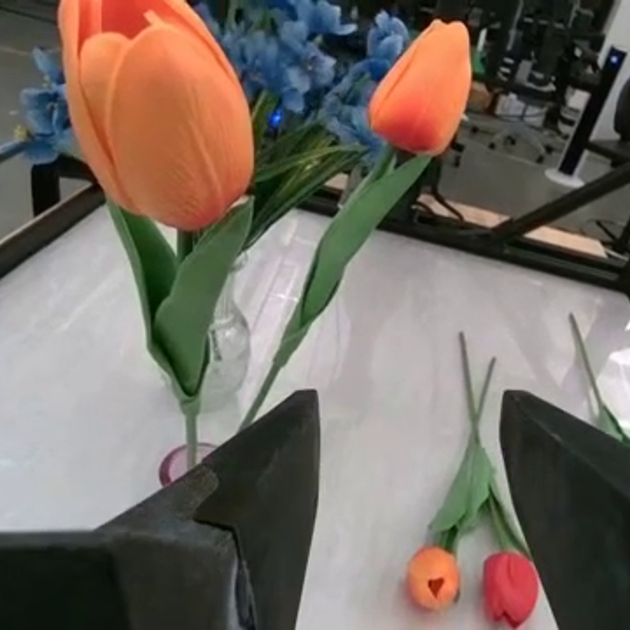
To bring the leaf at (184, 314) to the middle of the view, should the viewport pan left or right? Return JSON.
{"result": "left"}

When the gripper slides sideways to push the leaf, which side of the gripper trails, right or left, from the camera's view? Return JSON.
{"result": "right"}

